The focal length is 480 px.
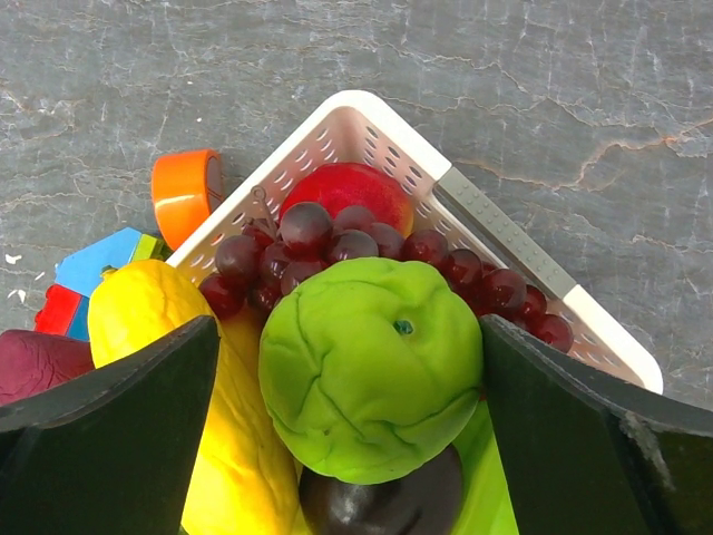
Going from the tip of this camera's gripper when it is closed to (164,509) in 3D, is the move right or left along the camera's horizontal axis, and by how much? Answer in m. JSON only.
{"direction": "left", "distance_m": 0.040}

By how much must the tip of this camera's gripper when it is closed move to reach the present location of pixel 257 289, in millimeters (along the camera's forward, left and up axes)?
(58, 40, 8)

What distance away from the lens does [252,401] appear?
17.8 centimetres

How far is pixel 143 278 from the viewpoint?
0.18 meters

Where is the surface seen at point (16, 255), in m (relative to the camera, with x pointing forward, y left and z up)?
(0.315, 0.226, 0.008)

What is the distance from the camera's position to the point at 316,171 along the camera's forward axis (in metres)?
0.25

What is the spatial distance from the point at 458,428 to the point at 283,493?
7.4 cm

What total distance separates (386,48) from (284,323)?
0.807ft

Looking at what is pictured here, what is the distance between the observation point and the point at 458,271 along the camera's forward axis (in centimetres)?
21.5

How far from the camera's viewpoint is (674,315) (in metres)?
0.30

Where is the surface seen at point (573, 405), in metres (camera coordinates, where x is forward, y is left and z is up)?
(0.086, -0.039, -0.025)

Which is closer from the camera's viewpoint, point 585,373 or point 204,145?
point 585,373

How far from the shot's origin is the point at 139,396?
95mm

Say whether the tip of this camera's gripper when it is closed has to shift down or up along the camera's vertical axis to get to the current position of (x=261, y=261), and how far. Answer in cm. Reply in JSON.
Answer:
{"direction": "up", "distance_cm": 2.0}

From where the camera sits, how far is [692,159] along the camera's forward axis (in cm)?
30.6

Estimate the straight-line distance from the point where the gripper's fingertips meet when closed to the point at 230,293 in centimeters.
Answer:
7.7

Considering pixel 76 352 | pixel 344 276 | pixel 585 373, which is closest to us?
pixel 585 373

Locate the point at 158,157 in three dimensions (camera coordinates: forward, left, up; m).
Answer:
(0.290, 0.120, 0.067)

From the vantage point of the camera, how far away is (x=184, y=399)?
0.12 metres

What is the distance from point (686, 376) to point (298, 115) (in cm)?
29.7

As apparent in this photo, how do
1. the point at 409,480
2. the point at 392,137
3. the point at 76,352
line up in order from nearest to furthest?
the point at 409,480 → the point at 76,352 → the point at 392,137

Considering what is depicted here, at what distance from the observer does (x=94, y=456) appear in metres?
0.08

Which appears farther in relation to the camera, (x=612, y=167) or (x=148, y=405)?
(x=612, y=167)

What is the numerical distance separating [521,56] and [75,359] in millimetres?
306

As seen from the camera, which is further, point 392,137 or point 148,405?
point 392,137

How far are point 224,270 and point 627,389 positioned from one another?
0.512ft

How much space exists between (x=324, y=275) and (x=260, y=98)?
215 mm
